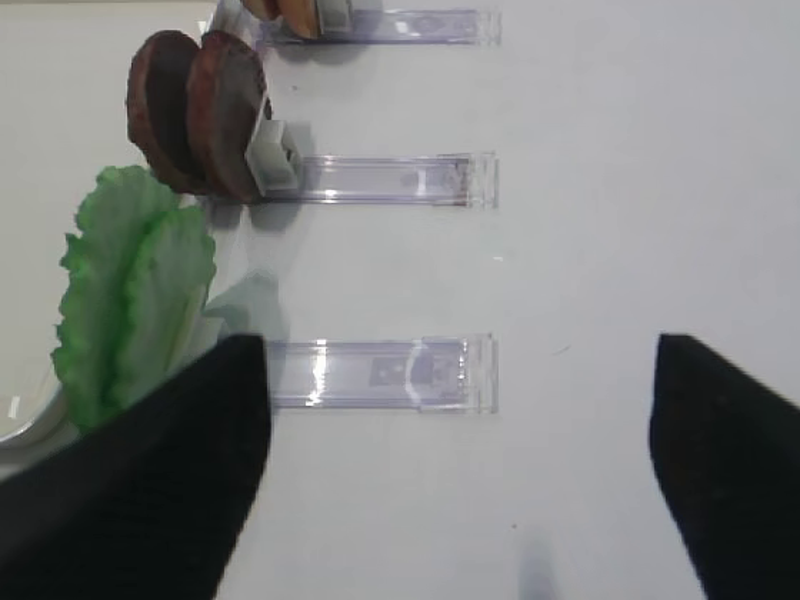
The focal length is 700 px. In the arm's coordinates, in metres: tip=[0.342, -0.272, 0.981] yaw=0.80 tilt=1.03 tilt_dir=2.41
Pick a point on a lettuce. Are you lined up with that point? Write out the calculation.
Lettuce: pixel (130, 289)
Where the gripper would land, going straight down: (482, 592)
Gap right in the picture ≈ -0.124 m
Gap up in the picture ≈ 0.086 m
Picture right, in the arm's axes = (cos(yaw), sin(yaw)) = (cos(0.80), sin(0.80)) = (0.697, 0.717)
Picture up, in the arm's axes = (-sin(yaw), cos(yaw)) = (-0.717, 0.697)
Move = gap right * picture right + gap up * picture up = -0.124 * (0.697, 0.717) + 0.086 * (-0.717, 0.697) = (-0.148, -0.029) m
New position = tip + move = (0.342, -0.272) + (-0.148, -0.029) = (0.194, -0.301) m
Distance to move = sqrt((-0.148)^2 + (-0.029)^2) = 0.151 m
Lined up (within 0.02 m)? 0.151 >= 0.02, so no
